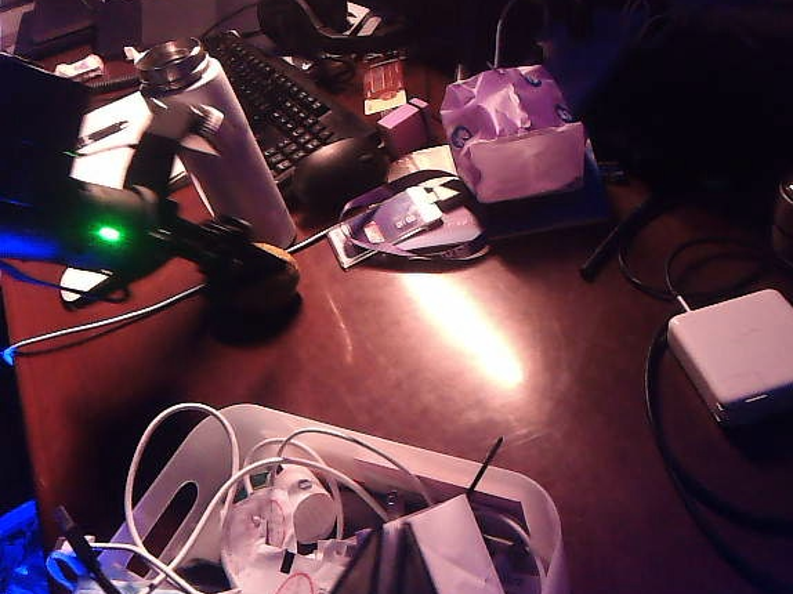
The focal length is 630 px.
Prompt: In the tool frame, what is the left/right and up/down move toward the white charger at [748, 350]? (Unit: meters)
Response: It's 0.195 m right and 0.164 m down in the gripper's frame.

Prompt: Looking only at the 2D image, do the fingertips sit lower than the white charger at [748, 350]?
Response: Yes.

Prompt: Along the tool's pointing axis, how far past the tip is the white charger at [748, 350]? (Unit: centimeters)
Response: The white charger at [748, 350] is 26.8 cm ahead.

